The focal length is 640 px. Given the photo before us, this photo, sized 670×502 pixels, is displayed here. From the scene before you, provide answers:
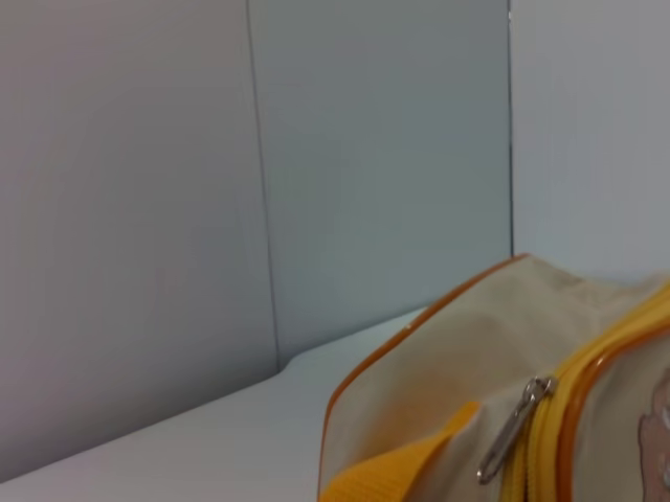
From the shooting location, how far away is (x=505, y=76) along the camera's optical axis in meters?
0.792

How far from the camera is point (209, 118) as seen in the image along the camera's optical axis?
495mm

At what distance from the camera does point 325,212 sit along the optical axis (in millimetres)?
589

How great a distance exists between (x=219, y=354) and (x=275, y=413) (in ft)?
0.281

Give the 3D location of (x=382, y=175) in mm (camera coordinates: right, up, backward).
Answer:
(55, 80, -644)

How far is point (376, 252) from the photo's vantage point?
645mm

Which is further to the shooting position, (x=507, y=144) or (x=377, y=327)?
(x=507, y=144)

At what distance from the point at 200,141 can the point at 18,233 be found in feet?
0.489

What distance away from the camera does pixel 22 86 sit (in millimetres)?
397

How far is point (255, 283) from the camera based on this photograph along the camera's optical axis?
1.765 feet

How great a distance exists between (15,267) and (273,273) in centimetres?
21.0

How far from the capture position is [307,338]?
0.584 m

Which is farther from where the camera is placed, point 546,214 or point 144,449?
point 546,214

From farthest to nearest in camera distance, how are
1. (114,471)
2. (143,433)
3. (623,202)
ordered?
(623,202) > (143,433) > (114,471)

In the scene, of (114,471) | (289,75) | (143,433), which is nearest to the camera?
(114,471)

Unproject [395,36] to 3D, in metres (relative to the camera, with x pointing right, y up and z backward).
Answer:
(0.067, 0.219, -0.643)

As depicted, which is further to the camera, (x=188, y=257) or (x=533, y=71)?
(x=533, y=71)

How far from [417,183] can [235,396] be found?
1.031ft

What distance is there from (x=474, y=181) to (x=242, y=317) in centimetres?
36.6

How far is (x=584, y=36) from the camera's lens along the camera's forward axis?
0.740m

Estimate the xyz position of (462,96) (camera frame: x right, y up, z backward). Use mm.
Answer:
(153, 180, -732)

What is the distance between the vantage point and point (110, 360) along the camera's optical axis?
452mm

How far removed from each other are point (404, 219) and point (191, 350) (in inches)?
11.04
